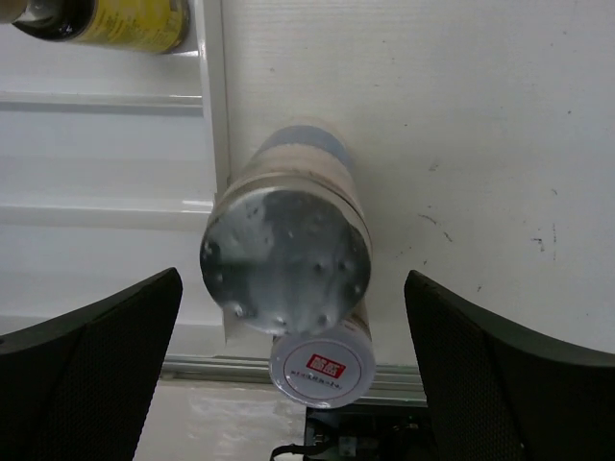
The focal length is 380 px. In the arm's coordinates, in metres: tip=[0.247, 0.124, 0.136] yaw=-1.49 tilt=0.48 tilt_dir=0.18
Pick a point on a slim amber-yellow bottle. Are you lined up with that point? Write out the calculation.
Slim amber-yellow bottle: at (152, 26)
Spot straight below the gripper: (291, 278)
Gap right in the image ≈ -0.072 m
Gap up in the image ≈ 0.094 m
Image right, in the arm's axes = (cos(yaw), sin(yaw)) = (cos(-1.49), sin(-1.49)) = (0.081, -0.997)
Image up, in the arm's axes = (-sin(yaw), cos(yaw)) = (0.997, 0.081)
Move = gap right × image right + gap up × image up = -0.072 × (0.081, -0.997) + 0.094 × (0.997, 0.081) = (0.088, 0.079) m
New position = tip + move = (0.247, 0.124) + (0.088, 0.079) = (0.335, 0.203) m
Distance to move = √(0.088² + 0.079²) = 0.118 m
Lined up (within 0.02 m)? 0.118 ≥ 0.02, so no
